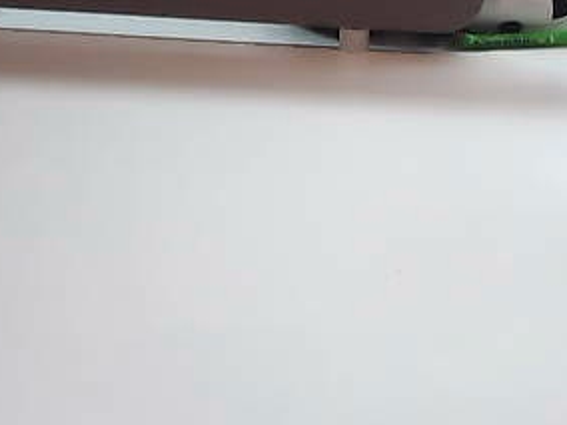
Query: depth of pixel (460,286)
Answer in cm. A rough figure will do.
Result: Around 43 cm.
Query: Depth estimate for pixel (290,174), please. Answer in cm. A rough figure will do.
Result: Somewhere near 53 cm.
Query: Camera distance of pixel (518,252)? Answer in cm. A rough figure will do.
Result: The camera is 46 cm from pixel (518,252).
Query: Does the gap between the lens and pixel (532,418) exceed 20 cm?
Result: Yes
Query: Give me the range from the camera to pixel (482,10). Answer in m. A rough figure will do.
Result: It's 0.72 m away.
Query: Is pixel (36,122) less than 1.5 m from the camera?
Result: Yes
